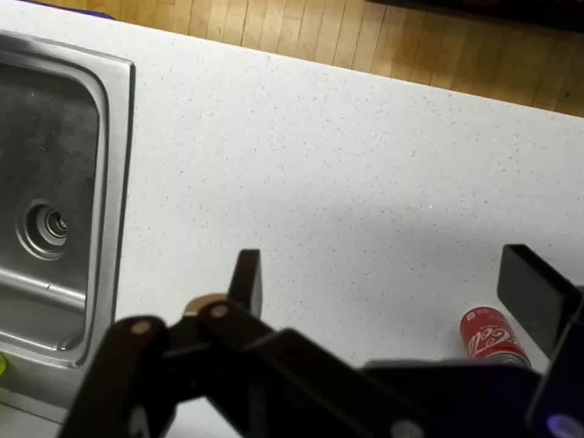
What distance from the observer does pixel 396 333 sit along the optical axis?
1.901 ft

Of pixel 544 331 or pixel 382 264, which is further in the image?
pixel 382 264

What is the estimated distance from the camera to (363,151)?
0.53 meters

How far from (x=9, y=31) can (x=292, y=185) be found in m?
0.42

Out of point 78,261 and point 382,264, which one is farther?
point 78,261

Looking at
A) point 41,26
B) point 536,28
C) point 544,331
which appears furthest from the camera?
point 536,28

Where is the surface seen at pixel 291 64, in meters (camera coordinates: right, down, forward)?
(0.000, -0.181, 0.518)

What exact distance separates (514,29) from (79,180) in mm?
1174

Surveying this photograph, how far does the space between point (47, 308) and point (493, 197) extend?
0.74 metres

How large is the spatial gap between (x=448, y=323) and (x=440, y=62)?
95.3 cm

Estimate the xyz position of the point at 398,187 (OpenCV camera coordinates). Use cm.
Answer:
(12.7, -3.8, 53.0)

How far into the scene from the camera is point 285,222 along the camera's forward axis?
57.1 centimetres

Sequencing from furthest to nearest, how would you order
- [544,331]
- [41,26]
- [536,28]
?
[536,28] > [41,26] > [544,331]

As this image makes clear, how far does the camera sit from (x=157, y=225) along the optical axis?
0.61 metres

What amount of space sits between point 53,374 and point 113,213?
301 mm

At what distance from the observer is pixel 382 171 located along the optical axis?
0.53m

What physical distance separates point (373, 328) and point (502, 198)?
0.23 metres

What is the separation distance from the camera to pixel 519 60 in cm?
123.4

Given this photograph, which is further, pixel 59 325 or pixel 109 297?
pixel 59 325

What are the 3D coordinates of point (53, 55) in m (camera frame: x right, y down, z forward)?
(-0.304, -0.209, 0.568)

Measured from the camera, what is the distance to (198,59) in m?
0.54

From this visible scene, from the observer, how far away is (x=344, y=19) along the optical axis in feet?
4.27

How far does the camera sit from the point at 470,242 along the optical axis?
1.740 feet
